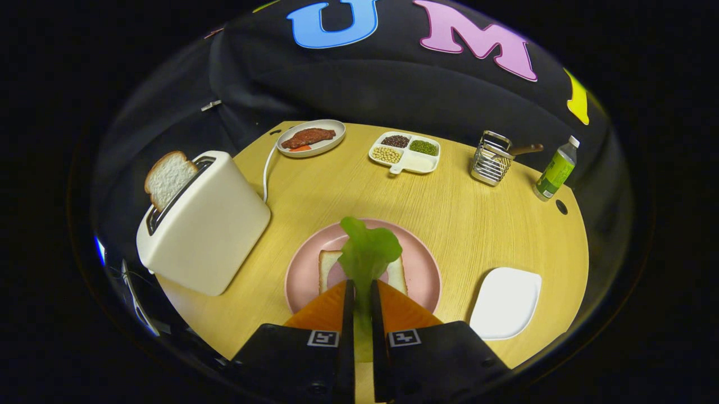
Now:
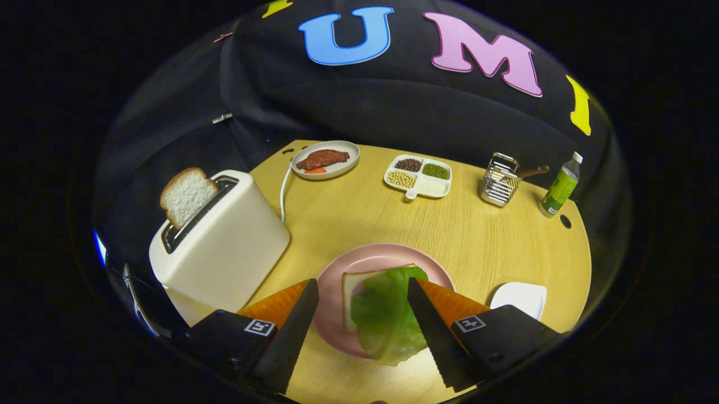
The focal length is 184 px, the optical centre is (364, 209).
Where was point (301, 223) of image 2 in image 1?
[283, 200]
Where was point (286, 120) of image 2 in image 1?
[274, 103]
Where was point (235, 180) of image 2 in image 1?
[212, 160]
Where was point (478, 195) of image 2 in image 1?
[468, 172]
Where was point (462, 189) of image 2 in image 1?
[450, 165]
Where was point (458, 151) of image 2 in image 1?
[449, 129]
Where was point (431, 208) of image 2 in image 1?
[417, 184]
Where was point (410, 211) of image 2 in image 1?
[395, 187]
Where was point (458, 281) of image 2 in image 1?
[443, 263]
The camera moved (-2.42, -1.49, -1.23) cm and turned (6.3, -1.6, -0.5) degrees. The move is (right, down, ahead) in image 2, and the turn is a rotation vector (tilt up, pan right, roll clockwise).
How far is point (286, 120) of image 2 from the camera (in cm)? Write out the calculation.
In image 1: (274, 103)
Lens distortion: too large to triangulate
Depth by eye ≈ 68.3 cm
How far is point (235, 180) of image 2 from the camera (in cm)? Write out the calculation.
In image 1: (212, 160)
Lens distortion: too large to triangulate
Depth by eye ≈ 21.3 cm
